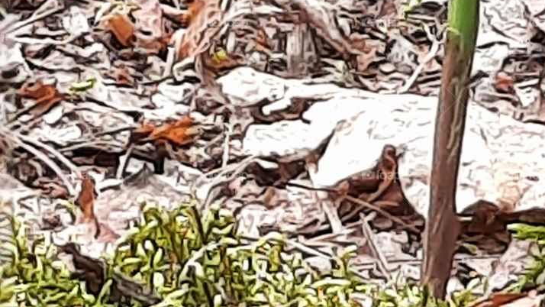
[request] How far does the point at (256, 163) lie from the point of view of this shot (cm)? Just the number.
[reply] 58.0
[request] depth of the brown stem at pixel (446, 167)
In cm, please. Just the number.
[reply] 52.2
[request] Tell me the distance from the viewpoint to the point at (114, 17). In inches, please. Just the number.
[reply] 24.3
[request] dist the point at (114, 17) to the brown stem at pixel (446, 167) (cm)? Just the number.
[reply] 13.0
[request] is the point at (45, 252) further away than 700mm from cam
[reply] No.
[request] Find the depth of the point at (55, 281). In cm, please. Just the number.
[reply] 53.3
